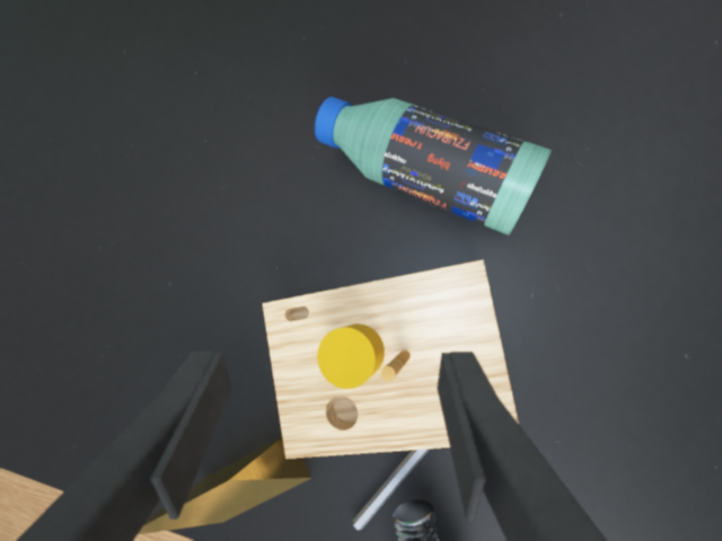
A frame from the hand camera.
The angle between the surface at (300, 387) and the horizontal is 0 degrees.
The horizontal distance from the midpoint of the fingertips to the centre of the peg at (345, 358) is 3.1 centimeters.
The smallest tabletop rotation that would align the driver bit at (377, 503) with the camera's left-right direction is 52 degrees.
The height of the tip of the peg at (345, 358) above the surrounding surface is 2.5 centimeters.
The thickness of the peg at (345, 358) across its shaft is 3.5 centimeters.
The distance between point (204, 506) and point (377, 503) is 11.1 centimeters.
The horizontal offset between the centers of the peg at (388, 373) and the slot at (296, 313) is 7.7 centimeters.
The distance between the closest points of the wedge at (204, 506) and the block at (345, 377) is 0.8 centimeters.
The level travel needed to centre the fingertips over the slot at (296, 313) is 7.1 centimeters.
